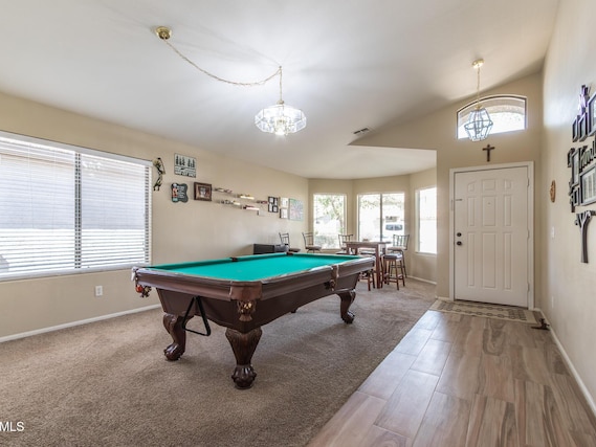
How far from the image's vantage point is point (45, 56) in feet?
8.19

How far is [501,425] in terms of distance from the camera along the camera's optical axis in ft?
5.85

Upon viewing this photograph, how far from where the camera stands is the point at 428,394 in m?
2.10

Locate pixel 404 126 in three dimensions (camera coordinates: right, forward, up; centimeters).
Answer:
(182, 528, 167)

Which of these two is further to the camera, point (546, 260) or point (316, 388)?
point (546, 260)

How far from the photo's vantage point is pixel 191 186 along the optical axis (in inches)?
182

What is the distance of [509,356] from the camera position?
9.02 feet

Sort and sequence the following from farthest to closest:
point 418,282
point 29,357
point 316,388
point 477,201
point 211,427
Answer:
point 418,282
point 477,201
point 29,357
point 316,388
point 211,427

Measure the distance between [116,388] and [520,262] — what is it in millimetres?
5014

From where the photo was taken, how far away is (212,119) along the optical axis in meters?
4.08

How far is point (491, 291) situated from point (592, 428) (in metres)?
3.02

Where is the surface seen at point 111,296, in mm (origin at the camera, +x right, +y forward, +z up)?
(-2350, 3677, -923)

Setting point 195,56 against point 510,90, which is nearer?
point 195,56

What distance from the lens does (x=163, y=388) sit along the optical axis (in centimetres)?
206

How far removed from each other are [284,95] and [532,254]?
158 inches

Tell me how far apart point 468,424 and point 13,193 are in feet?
14.1

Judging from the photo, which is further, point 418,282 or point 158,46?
point 418,282

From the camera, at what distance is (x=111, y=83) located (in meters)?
2.98

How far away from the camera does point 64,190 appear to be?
3.29 meters

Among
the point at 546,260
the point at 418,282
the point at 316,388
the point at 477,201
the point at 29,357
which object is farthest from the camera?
the point at 418,282

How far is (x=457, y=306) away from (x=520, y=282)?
2.99 feet

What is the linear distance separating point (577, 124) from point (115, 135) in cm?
466

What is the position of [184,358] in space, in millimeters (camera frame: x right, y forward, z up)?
(-975, 2538, -1159)
